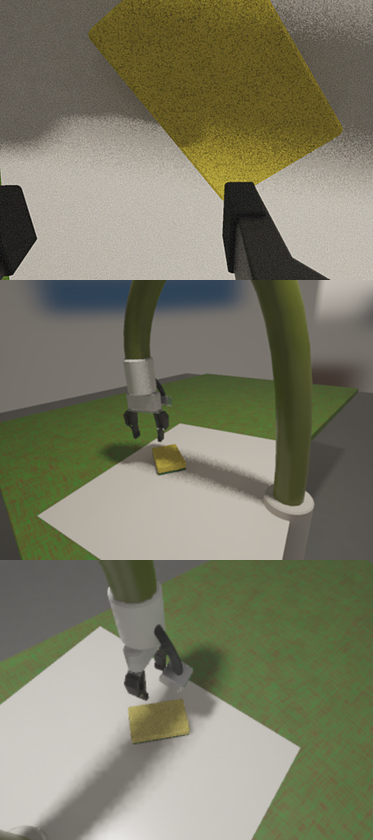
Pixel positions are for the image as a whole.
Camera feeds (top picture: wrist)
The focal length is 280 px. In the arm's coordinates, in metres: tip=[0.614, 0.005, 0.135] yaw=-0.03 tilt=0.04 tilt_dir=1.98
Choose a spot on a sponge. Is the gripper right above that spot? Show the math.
Sponge: pixel (219, 83)
Spot straight below the gripper: (156, 126)
Error right in the image ~ 0.035 m
Error up in the image ~ 0.029 m
Image right, in the arm's axes = (cos(yaw), sin(yaw)) = (cos(-0.03), sin(-0.03)) = (1.000, -0.030)
Image up, in the arm's axes = (-sin(yaw), cos(yaw)) = (0.030, 1.000)
Move = error right * image right + error up * image up = 0.035 * (1.000, -0.030) + 0.029 * (0.030, 1.000) = (0.036, 0.028) m
New position = tip + move = (0.614, 0.005) + (0.036, 0.028) = (0.650, 0.033) m
Distance to move = sqrt(0.036**2 + 0.028**2) = 0.046 m
Lined up (within 0.02 m)? 0.046 >= 0.02, so no
